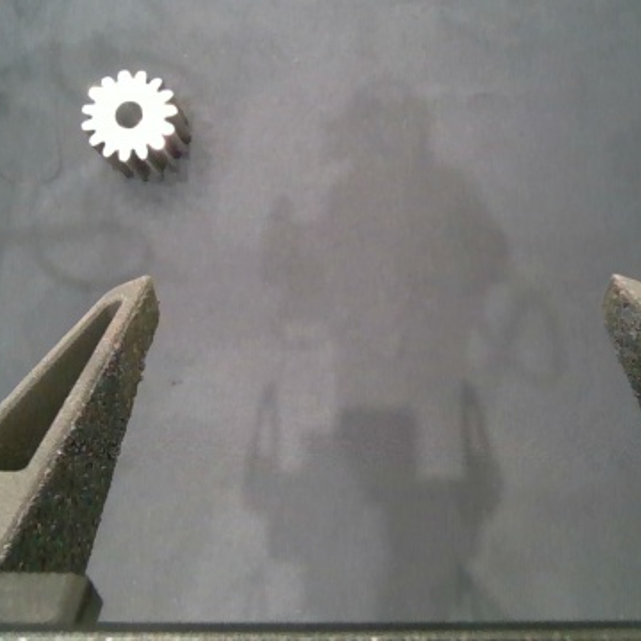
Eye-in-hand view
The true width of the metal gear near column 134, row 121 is 4.8 cm.
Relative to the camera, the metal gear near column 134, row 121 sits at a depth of 30.8 cm.
